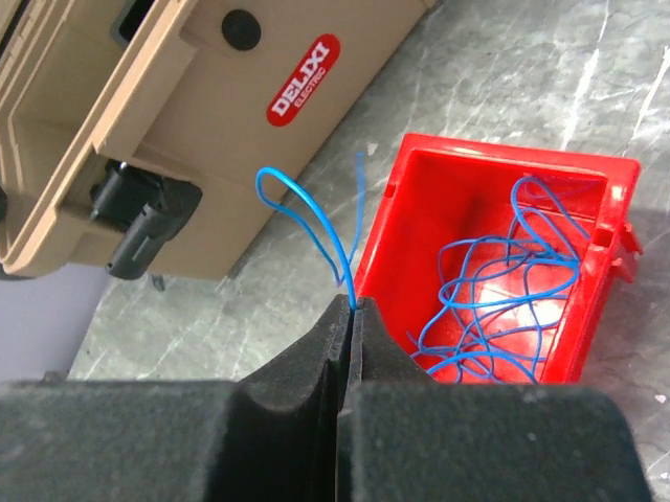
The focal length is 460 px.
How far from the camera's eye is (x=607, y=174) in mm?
178

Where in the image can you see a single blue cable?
(343, 275)

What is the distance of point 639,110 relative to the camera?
0.805ft

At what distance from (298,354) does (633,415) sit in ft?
0.69

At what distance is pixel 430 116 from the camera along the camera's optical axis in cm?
33.9

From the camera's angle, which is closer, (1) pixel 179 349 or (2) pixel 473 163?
(2) pixel 473 163

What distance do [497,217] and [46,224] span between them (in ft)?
0.92

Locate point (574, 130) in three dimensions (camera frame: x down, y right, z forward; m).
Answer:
(-0.075, 0.148, 0.267)

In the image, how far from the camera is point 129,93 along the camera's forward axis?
26.1cm

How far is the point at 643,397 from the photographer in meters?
0.22

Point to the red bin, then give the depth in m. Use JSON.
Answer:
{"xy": [517, 160], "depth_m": 0.203}

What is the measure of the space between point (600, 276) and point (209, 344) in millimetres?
365

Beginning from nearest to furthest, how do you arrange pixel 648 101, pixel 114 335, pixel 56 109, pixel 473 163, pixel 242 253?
1. pixel 473 163
2. pixel 648 101
3. pixel 242 253
4. pixel 56 109
5. pixel 114 335

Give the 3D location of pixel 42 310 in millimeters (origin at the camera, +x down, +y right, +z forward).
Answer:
(76, -376, 616)

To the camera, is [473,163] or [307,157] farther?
[307,157]

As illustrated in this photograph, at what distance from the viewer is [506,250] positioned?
27.3cm

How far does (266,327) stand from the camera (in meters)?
0.40

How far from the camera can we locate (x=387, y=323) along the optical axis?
26.6 centimetres

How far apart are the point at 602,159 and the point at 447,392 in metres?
0.19

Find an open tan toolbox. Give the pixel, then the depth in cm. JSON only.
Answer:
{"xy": [182, 94], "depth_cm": 28.6}
